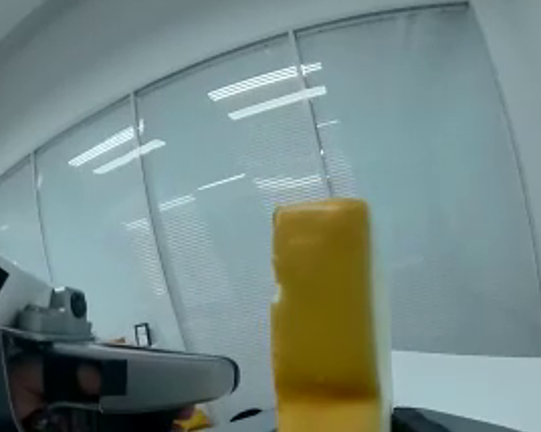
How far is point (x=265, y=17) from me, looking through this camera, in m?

1.807

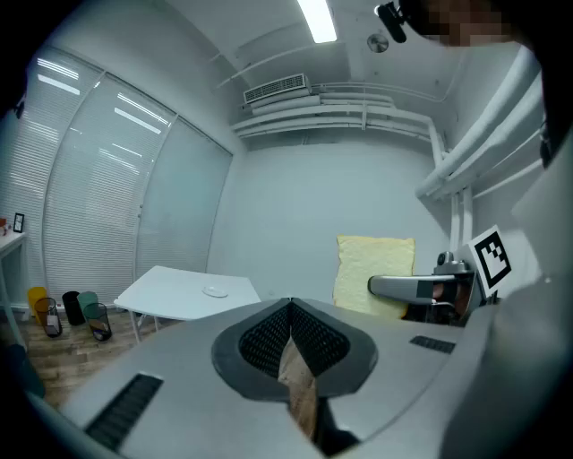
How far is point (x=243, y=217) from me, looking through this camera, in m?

2.087

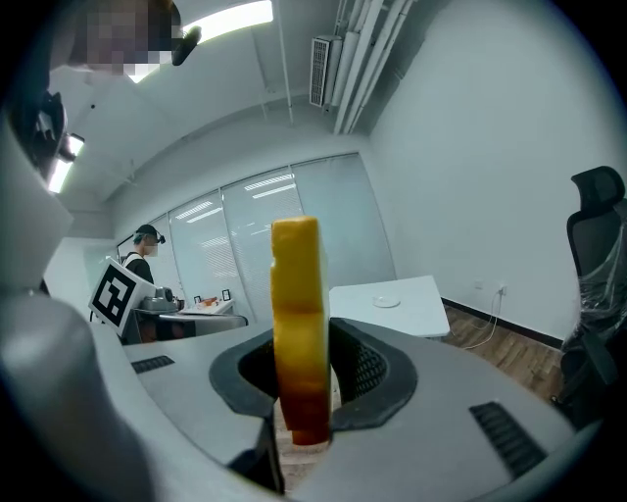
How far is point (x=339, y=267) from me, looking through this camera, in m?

2.002

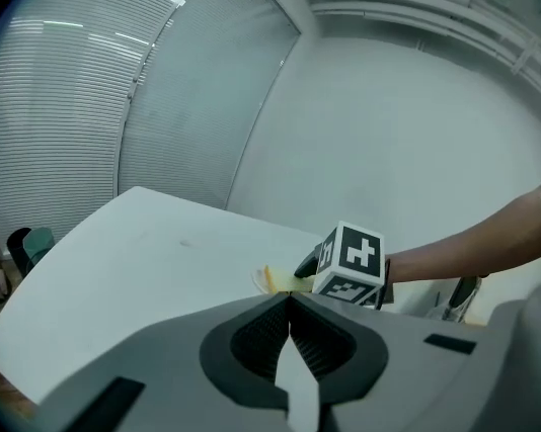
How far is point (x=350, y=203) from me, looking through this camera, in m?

1.169

